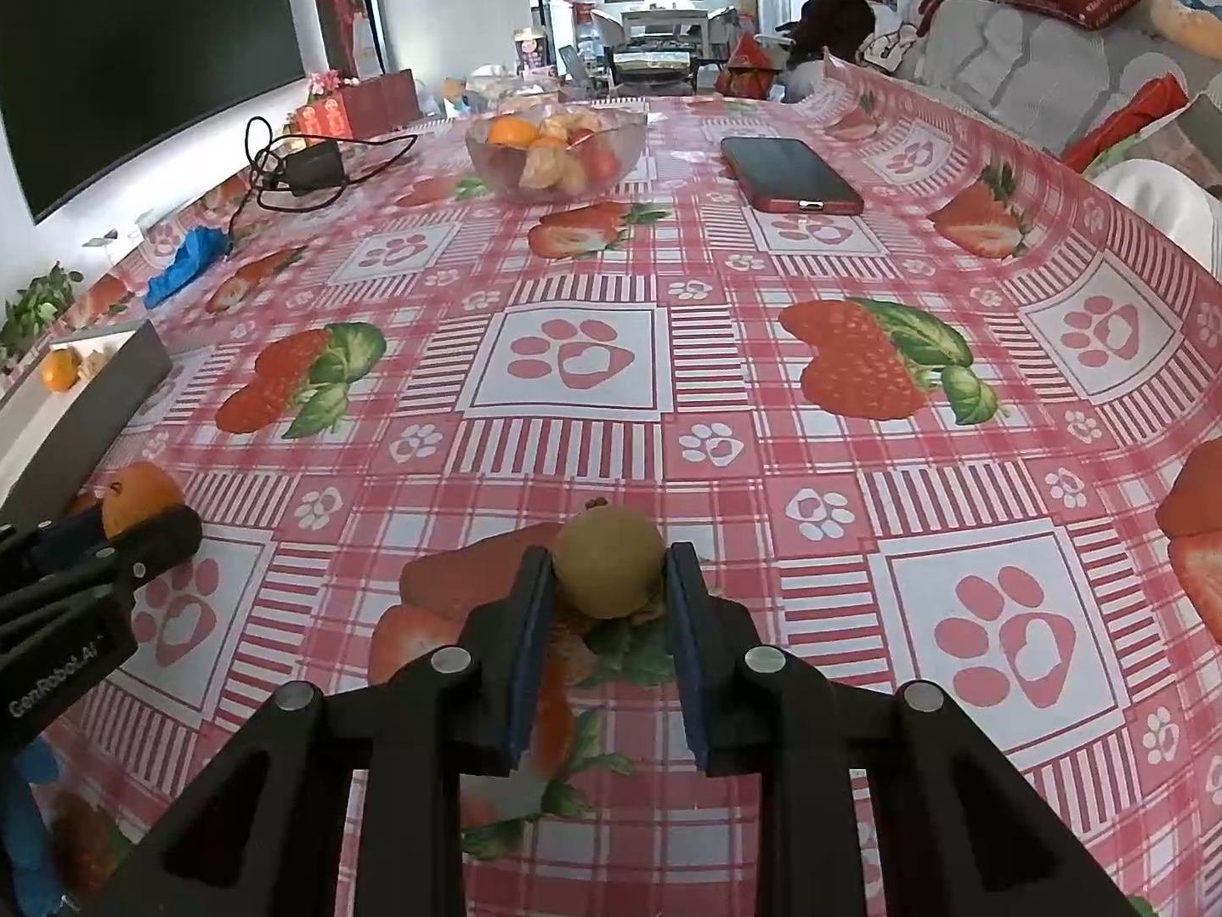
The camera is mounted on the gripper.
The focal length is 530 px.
### Moving at the same steady speed straight from the camera, which could the gripper reach first, the dark phone or the small tan-green round fruit at (606, 551)?
The small tan-green round fruit.

### For a time-of-flight sensor at the lens, would the small tan-green round fruit at (606, 551) or the dark phone return its echo earlier? Answer the small tan-green round fruit at (606, 551) or the dark phone.
The small tan-green round fruit.

